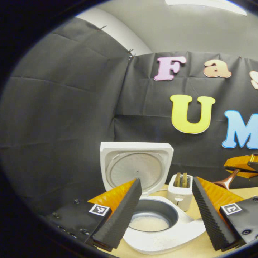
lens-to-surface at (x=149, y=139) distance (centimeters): 92
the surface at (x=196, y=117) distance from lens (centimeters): 74
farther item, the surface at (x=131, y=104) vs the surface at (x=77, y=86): surface at (x=131, y=104)
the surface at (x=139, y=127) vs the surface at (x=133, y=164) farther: surface at (x=139, y=127)
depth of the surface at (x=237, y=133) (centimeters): 54
